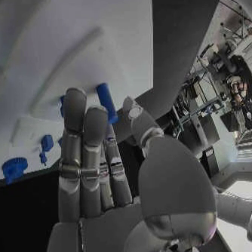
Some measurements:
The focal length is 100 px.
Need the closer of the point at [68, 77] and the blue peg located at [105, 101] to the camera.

The point at [68, 77].

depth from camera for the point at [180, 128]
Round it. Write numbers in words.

One hundred twelve centimetres.

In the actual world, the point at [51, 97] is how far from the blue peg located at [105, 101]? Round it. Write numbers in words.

Seven centimetres.

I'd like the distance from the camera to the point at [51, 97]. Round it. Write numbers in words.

Ten centimetres.

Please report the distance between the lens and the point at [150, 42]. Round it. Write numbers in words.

Eleven centimetres.

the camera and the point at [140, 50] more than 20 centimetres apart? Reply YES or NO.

NO.

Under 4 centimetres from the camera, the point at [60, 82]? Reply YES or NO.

NO.

